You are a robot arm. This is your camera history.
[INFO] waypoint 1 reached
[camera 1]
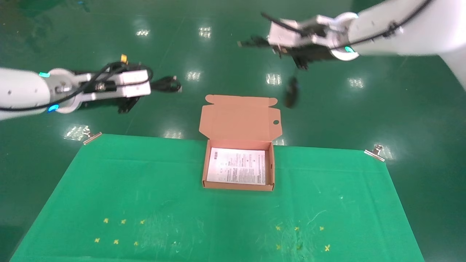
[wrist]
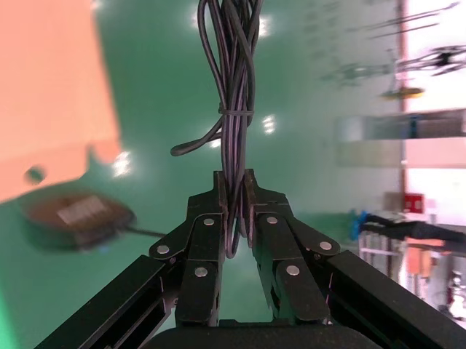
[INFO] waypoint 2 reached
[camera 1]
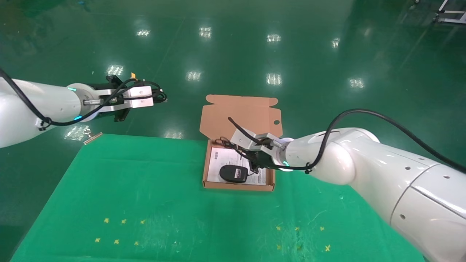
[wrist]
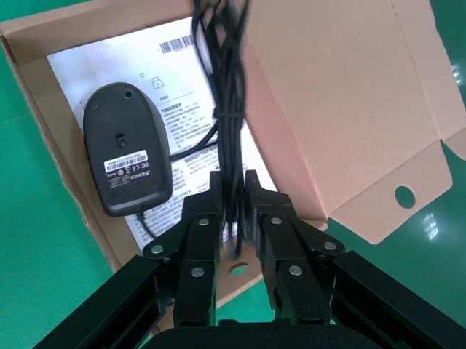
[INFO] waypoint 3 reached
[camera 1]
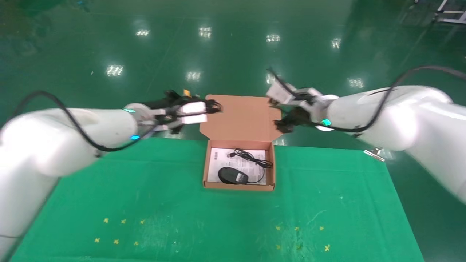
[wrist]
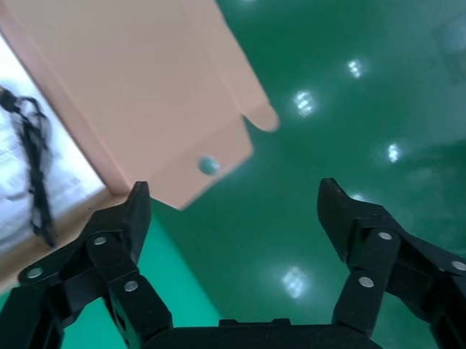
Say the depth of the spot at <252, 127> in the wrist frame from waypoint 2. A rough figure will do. Approximately 318 millimeters.
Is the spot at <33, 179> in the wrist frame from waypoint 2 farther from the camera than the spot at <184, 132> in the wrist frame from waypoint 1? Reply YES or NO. NO.
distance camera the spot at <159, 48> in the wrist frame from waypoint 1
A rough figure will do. Approximately 572 millimeters.
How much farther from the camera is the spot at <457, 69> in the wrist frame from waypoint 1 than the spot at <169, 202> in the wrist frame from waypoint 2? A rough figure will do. 3477 millimeters.
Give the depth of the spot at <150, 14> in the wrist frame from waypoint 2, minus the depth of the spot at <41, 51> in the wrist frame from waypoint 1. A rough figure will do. -143 millimeters.
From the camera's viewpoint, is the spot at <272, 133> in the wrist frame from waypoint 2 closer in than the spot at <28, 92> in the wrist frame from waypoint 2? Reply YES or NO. NO.
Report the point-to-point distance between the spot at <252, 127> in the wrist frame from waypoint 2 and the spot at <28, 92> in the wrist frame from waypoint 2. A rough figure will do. Approximately 194 millimeters.
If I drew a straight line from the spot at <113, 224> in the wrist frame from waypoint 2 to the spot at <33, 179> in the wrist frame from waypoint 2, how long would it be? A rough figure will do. Approximately 68 millimeters.
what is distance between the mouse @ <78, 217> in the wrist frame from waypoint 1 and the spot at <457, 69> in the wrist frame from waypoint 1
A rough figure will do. Approximately 4473 millimeters.
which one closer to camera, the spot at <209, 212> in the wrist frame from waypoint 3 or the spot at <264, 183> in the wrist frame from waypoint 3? The spot at <209, 212> in the wrist frame from waypoint 3.
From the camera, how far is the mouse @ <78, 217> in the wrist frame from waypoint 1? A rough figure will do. Approximately 517 millimeters.
